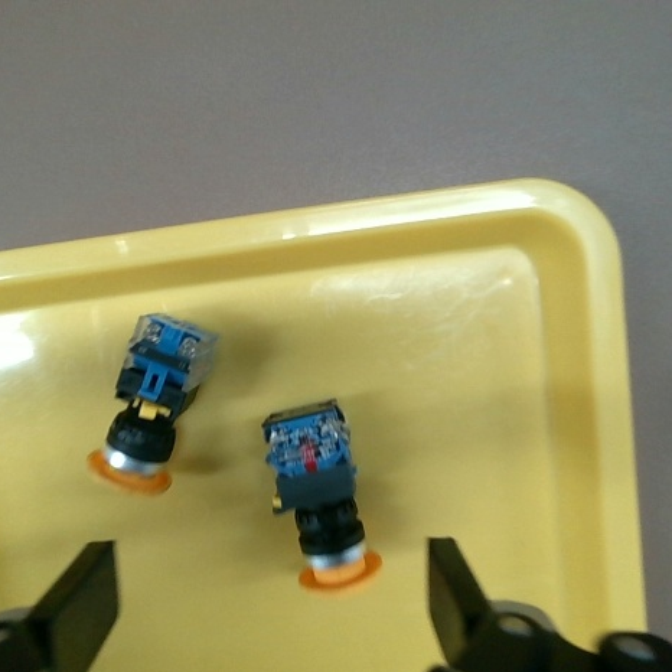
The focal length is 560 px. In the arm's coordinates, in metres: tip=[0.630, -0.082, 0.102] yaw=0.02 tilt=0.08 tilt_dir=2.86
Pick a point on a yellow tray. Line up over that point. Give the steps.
Yellow tray: pixel (454, 313)
Going straight down, the gripper lands at: (294, 473)
Error right in the picture ≈ 0.072 m
Error up in the picture ≈ 0.066 m
Picture right, in the arm's axes = (cos(yaw), sin(yaw)) = (cos(0.02), sin(0.02)) = (1.000, 0.020)
Picture up, in the arm's axes = (-sin(yaw), cos(yaw)) = (-0.020, 1.000)
Move = error right × picture right + error up × picture up = 0.072 × (1.000, 0.020) + 0.066 × (-0.020, 1.000) = (0.071, 0.067) m
Goal = tip + move = (0.630, -0.082) + (0.071, 0.067) = (0.701, -0.015) m
Length of the move = √(0.071² + 0.067²) = 0.098 m
Lined up already (within 0.02 m)? 0.098 ≥ 0.02, so no
